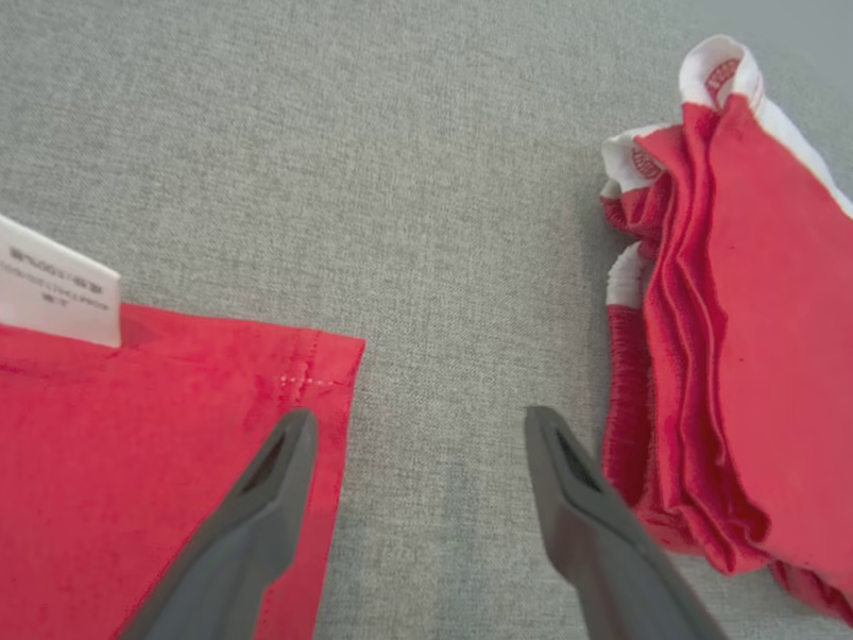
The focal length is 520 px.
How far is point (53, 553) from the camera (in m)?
0.119
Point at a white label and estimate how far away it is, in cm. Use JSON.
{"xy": [56, 290], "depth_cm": 10.8}
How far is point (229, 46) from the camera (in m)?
0.165
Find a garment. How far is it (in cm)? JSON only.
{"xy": [784, 476], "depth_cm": 12.5}
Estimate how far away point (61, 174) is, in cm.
13.9
